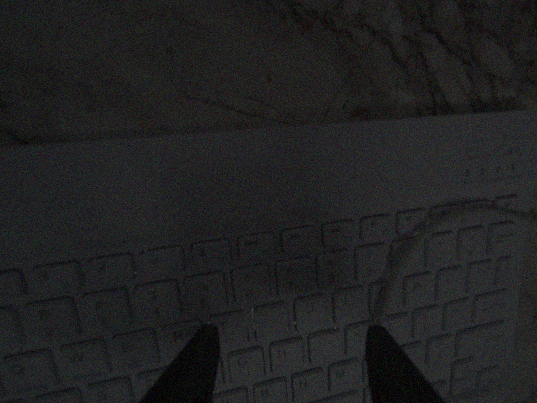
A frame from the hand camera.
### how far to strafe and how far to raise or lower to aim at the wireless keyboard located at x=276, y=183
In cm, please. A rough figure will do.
Left 0 cm, then up 4 cm

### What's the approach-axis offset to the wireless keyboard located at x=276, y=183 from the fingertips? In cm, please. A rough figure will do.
3 cm

